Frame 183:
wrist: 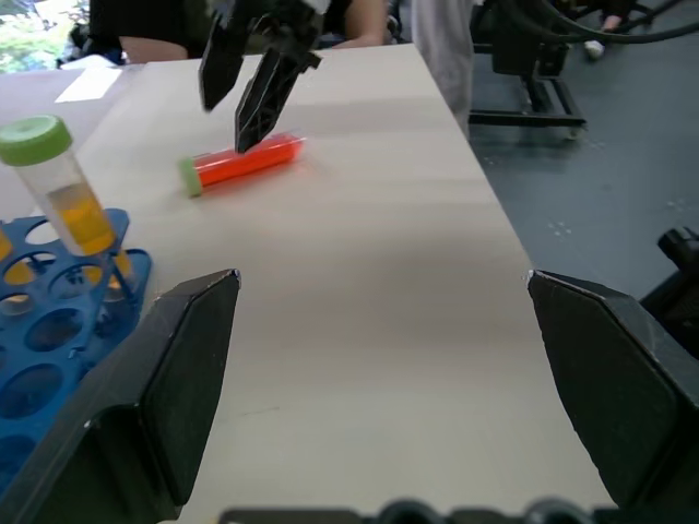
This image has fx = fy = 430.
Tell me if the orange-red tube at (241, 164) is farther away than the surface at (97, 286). yep
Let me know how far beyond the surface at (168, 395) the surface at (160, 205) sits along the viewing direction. Measured from the camera, the surface at (160, 205) sits behind the surface at (168, 395) by 30.7 cm.
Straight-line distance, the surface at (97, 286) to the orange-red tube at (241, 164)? Measured in 3D, the distance from the surface at (97, 286) to the orange-red tube at (241, 164) is 17.6 cm.
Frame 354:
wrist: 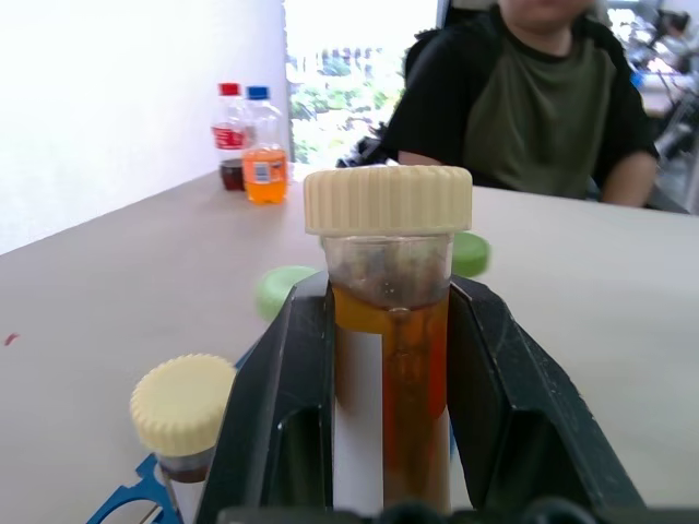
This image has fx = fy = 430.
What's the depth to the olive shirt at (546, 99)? The estimated depth of the olive shirt at (546, 99) from the camera is 84.3 cm.
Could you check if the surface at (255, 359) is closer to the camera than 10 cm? yep
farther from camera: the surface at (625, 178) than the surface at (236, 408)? yep
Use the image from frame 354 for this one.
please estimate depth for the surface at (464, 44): From the look of it, the surface at (464, 44) is 84.3 cm from the camera.
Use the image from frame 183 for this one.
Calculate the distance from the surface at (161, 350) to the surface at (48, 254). The distance of the surface at (161, 350) from the surface at (48, 254) is about 25.8 cm.
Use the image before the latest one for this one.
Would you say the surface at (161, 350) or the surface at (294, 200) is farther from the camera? Of the surface at (161, 350) and the surface at (294, 200), the more remote from the camera is the surface at (294, 200).
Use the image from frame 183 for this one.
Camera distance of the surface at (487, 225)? The z-distance from the camera to the surface at (487, 225) is 32.8 cm.
